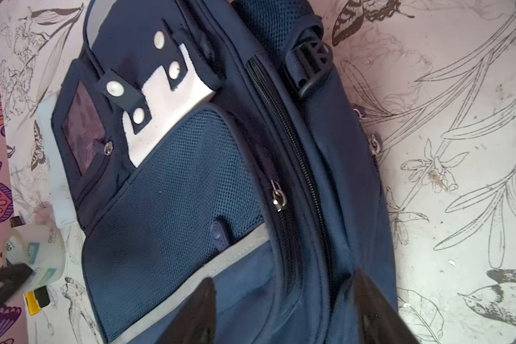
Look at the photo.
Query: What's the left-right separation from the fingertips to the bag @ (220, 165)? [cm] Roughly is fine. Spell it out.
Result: left: four centimetres
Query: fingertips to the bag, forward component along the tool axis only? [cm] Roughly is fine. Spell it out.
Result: ten centimetres
